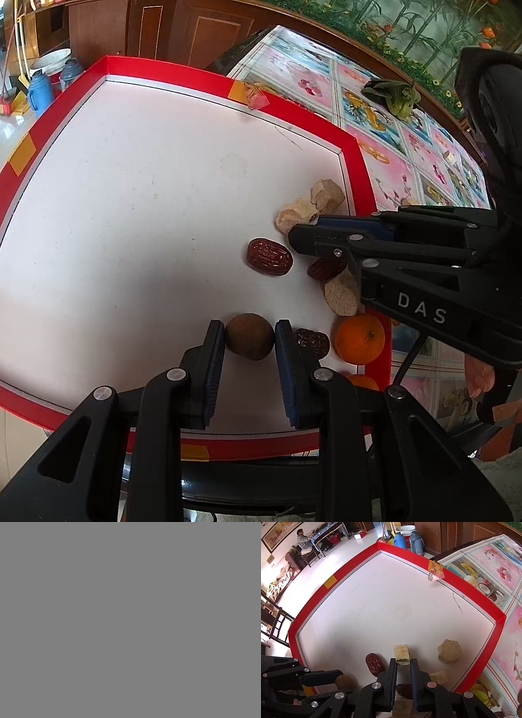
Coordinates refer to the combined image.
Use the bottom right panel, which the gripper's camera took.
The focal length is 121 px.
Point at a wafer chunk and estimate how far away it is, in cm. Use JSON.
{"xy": [401, 653], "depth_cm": 11.7}
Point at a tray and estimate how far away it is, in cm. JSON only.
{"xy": [475, 590], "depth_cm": 13.0}
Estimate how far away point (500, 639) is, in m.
0.130
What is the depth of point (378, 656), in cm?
13.1
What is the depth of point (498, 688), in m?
0.105
